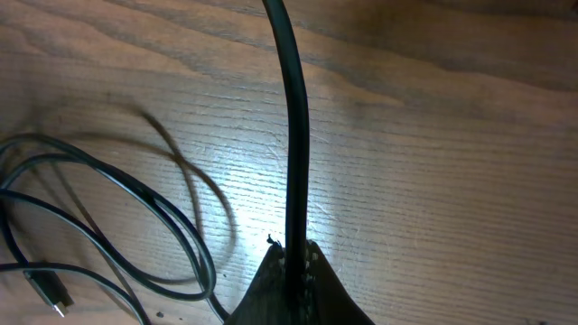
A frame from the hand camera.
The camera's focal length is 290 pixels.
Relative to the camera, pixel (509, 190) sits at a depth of 155 mm.
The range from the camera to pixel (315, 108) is 154 mm.
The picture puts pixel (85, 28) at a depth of 156 mm.
